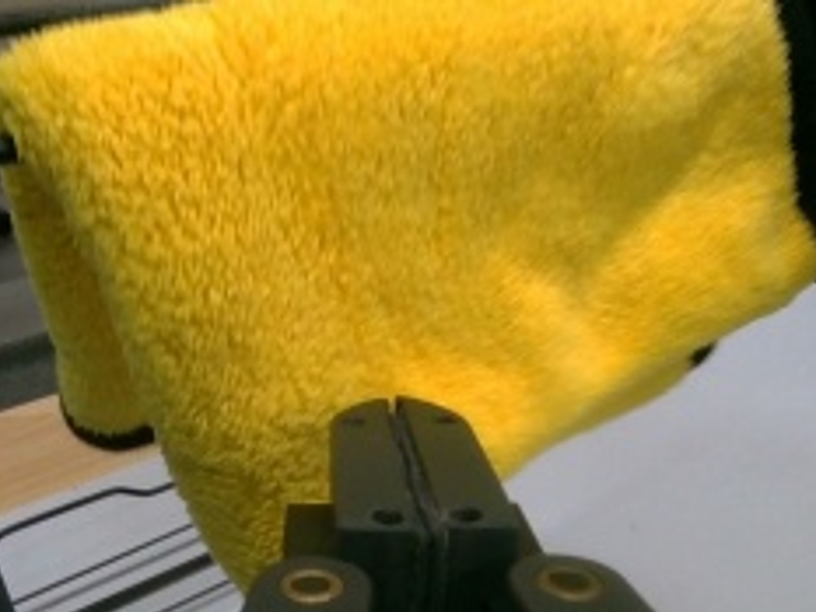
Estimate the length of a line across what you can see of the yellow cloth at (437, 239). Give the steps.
True span ~ 14.2 cm
Endpoints: (52, 328), (789, 158)
Span in pixels = sqrt((789 - 52)**2 + (328 - 158)**2) = 756 px
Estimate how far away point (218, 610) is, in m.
0.35
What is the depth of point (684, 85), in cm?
13.4
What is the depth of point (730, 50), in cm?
13.4
